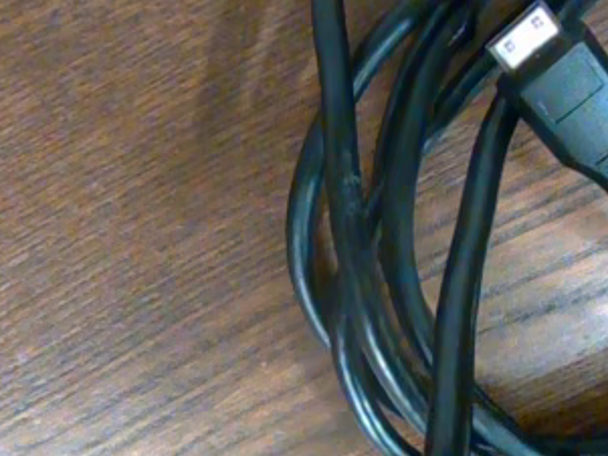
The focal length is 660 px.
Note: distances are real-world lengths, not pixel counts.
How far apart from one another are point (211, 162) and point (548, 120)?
6.5cm

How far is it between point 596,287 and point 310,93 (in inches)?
2.86

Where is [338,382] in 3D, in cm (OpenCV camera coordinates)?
(0.7, 3.3, 14.0)

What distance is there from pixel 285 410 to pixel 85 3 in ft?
0.307

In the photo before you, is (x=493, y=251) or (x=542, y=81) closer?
(x=542, y=81)

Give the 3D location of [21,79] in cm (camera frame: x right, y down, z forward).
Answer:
(-5.7, -3.0, 13.4)

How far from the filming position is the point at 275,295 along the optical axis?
0.138 m

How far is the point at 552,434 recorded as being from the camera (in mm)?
140

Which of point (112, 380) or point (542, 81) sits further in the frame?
point (112, 380)

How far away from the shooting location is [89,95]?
134 mm

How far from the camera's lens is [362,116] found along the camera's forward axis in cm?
13.4

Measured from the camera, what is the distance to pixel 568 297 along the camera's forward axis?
5.42 inches

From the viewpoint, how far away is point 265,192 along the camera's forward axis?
0.136m

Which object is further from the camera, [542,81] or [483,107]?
[483,107]

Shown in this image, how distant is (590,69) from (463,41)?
0.029 metres

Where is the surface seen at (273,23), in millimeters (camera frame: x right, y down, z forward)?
(-6, -41, 133)

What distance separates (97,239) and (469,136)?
0.080 m

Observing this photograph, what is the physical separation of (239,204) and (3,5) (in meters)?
0.062

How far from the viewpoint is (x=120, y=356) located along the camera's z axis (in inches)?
5.49

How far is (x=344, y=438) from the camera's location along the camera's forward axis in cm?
14.1

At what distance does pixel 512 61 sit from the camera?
0.341 feet
